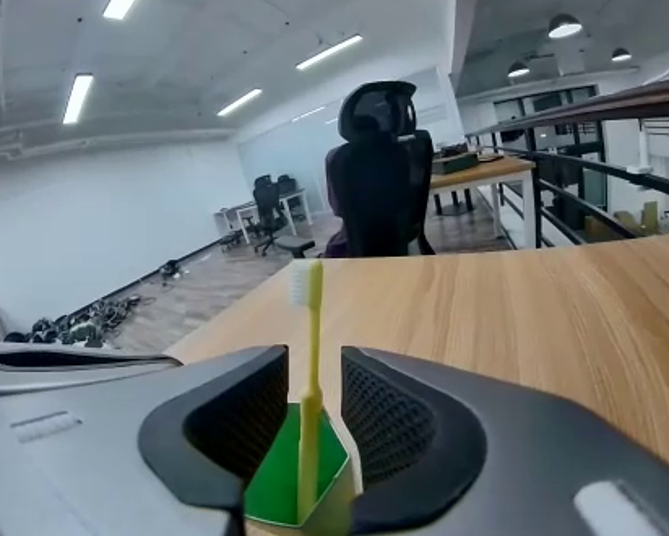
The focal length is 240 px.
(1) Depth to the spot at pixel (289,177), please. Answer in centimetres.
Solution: about 532.3 cm
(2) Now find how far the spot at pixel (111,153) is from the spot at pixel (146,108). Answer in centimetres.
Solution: about 111.1 cm
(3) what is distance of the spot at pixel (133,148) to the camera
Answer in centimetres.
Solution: about 351.8 cm
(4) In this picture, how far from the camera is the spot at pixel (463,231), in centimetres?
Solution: about 236.8 cm
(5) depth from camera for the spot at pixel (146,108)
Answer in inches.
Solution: about 126.4 in
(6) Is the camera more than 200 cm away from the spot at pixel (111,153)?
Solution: yes
